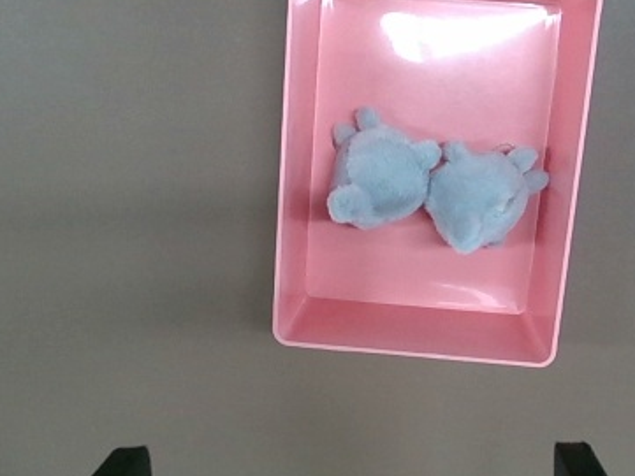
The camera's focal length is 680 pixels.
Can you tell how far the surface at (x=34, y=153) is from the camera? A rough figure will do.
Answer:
approximately 69 centimeters
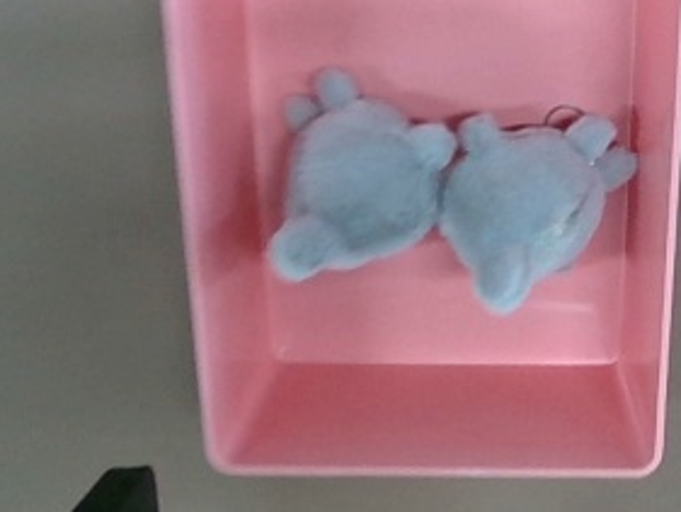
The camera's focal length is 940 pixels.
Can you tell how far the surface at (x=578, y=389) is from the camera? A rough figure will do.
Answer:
approximately 57 centimeters
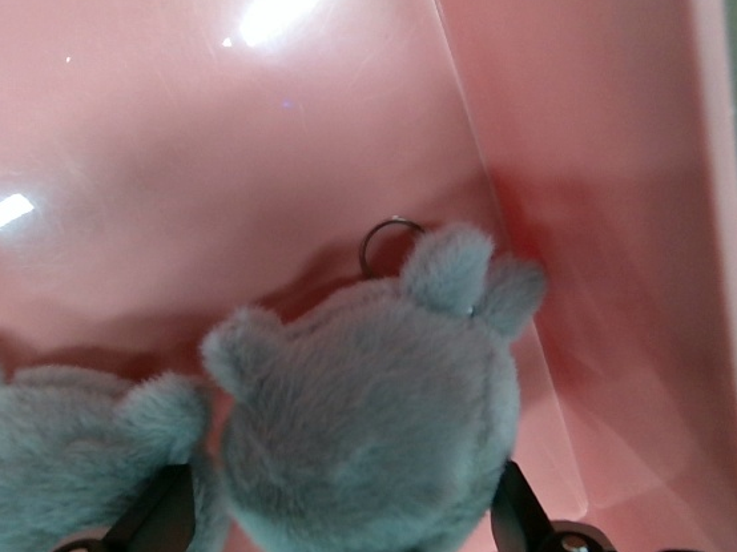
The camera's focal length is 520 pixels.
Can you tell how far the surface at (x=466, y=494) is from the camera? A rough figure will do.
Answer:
approximately 13 centimeters
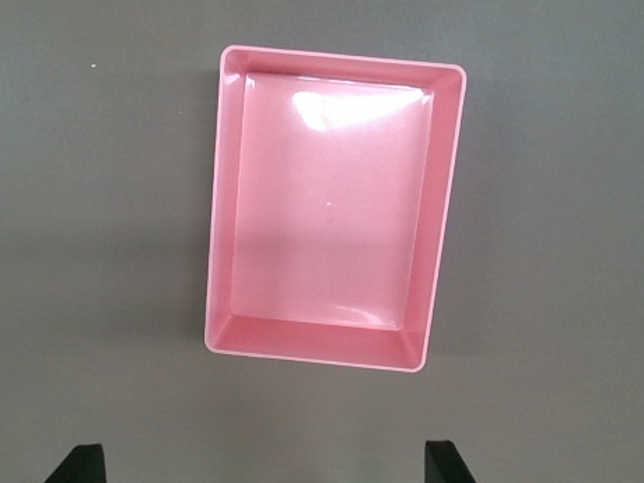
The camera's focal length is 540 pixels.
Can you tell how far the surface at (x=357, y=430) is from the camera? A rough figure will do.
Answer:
approximately 71 centimeters
